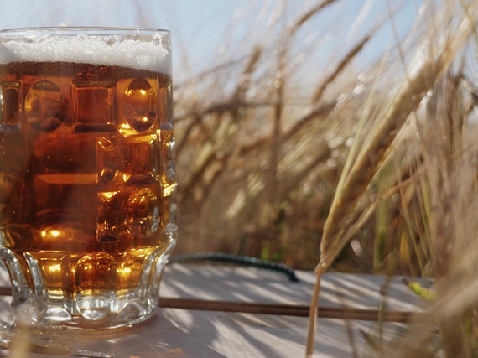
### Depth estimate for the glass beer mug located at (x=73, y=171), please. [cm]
52.6 centimeters.

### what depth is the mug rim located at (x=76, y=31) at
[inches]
20.7 inches.

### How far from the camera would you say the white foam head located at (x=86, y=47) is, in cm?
52.4 centimeters.

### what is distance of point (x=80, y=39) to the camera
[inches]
20.6 inches.

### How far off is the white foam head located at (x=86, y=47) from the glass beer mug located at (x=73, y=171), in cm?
6.0 centimeters.

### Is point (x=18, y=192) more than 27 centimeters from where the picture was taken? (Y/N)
Y.

